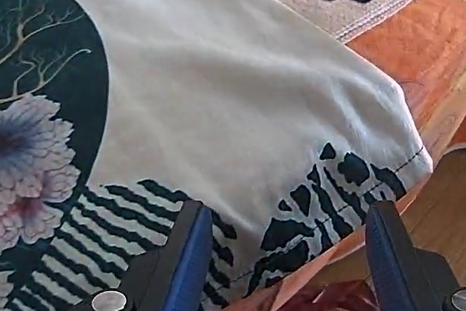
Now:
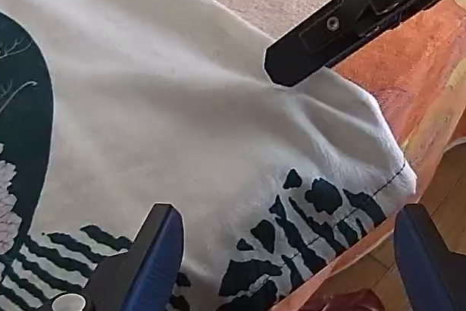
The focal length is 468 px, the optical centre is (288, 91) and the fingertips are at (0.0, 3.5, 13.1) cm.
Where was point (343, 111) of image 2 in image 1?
[373, 96]
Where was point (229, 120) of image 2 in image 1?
[273, 96]
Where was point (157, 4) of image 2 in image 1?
out of view
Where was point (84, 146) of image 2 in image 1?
[140, 111]
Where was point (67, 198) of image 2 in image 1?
[125, 155]
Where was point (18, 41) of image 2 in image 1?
[70, 11]
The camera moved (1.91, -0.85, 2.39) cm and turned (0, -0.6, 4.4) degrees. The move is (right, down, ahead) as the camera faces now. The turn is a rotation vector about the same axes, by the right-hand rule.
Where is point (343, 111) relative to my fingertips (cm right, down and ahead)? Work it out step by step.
Match in image 1: (373, 96)
Lens distortion: small
Without the rotation = (373, 96) rotated by (0, 0.6, -4.4) degrees = (378, 89)
Parallax in x = 378 − 343 = 35 px
Pixels from centre = 378 − 288 = 90 px
Depth = (focal length × move right − pixels from centre × move ahead) / parallax = (468 × 1.91 − 90 × 2.39) / 35 = (893.88 − 215.1) / 35 = 678.78 / 35 = 19.4 cm
Right of the camera = (x − centre x) × depth / focal length = (343 − 288) × 19.4 / 468 = 2.3 cm
Down from the camera = (y − centre y) × depth / focal length = (111 − 91) × 19.4 / 468 = 0.8 cm
From the fingertips = (right, down, depth) − fingertips = (2.3, 0.8, 19.4) − (0.0, 3.5, 13.1) = (2.3, -2.7, 6.3) cm
Between the fingers? no
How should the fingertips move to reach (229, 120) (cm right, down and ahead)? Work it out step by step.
Match in image 1: (273, 96)
Lens distortion: small
Without the rotation = (273, 96) rotated by (0, 0.6, -4.4) degrees = (278, 97)
Parallax in x = 278 − 229 = 49 px
Pixels from centre = 278 − 288 = -10 px
Depth = (focal length × move right − pixels from centre × move ahead) / parallax = (468 × 1.91 − (-10) × 2.39) / 49 = (893.88 − (-23.9)) / 49 = 917.78 / 49 = 18.7 cm
Right of the camera = (x − centre x) × depth / focal length = (229 − 288) × 18.7 / 468 = -2.4 cm
Down from the camera = (y − centre y) × depth / focal length = (120 − 91) × 18.7 / 468 = 1.2 cm
From the fingertips = (right, down, depth) − fingertips = (-2.4, 1.2, 18.7) − (0.0, 3.5, 13.1) = (-2.4, -2.3, 5.6) cm
Between the fingers? no
